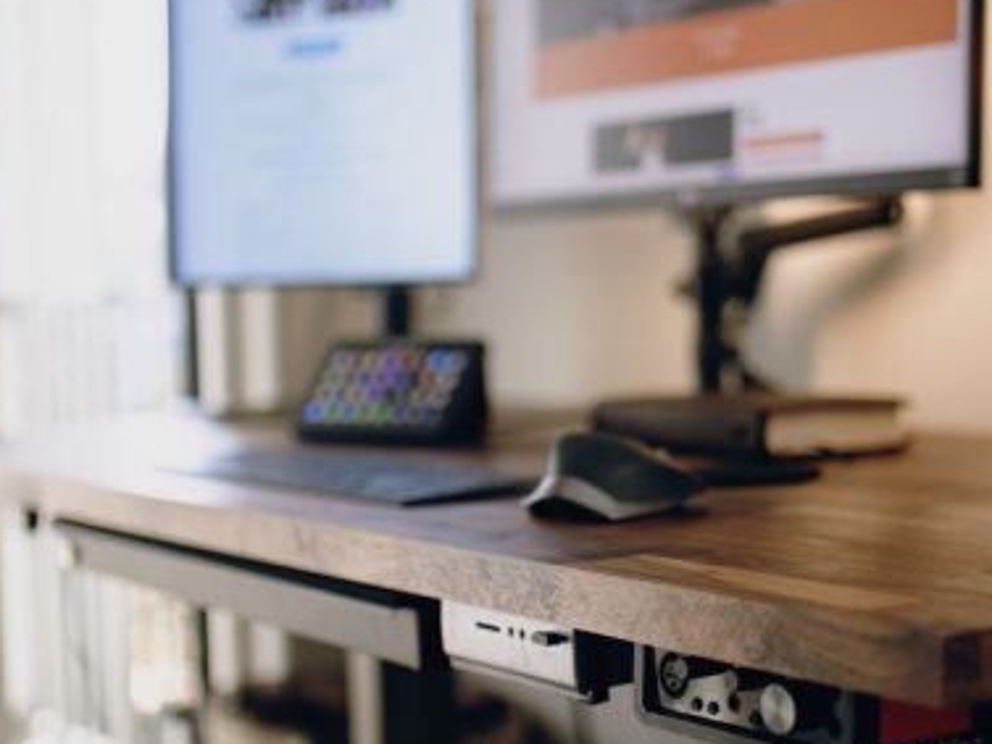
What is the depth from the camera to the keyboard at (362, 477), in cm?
124.2
